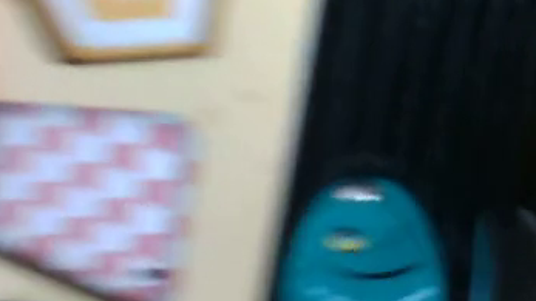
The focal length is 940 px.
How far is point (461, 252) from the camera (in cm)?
12.9
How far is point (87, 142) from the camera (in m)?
0.123
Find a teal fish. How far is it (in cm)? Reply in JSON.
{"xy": [363, 283], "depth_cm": 13.0}
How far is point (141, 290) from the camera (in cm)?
12.8
